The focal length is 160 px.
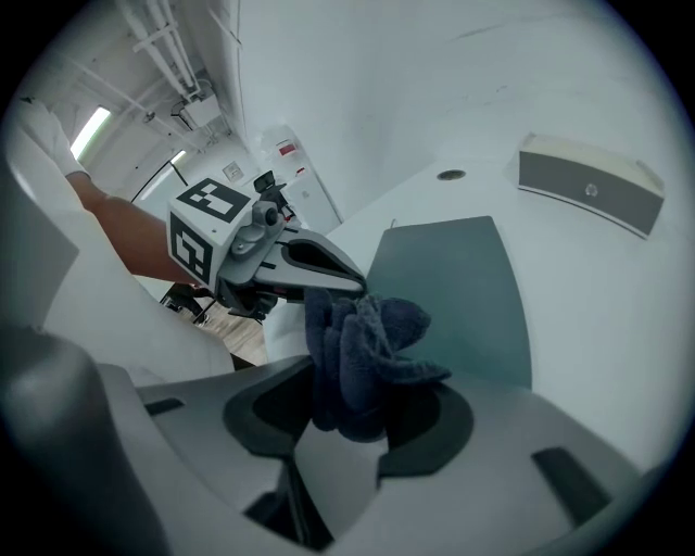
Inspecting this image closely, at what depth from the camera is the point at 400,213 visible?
0.928 feet

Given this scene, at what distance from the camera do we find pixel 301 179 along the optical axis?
1163 millimetres

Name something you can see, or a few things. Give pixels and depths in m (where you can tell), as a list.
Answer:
- grey box (593, 184)
- bunched dark blue cloth (363, 349): 0.076 m

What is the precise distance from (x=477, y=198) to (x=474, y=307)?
0.718 feet

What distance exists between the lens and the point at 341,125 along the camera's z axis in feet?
1.97

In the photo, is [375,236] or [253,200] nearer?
[253,200]

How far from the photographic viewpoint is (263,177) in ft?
5.49

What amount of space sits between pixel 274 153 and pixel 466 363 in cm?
148.3

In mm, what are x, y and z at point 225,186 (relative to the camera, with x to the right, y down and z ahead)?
(-119, -87, 125)

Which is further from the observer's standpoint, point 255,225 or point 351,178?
point 351,178

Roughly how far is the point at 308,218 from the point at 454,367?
4.690 feet

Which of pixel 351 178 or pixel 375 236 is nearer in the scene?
pixel 375 236

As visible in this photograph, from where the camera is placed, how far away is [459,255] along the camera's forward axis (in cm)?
14.9

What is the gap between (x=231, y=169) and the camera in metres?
3.38

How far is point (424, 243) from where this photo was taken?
0.605 feet

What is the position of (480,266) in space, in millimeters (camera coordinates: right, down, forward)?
(124, -8, 130)

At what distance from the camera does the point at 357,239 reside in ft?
0.92

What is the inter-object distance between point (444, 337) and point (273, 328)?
206mm
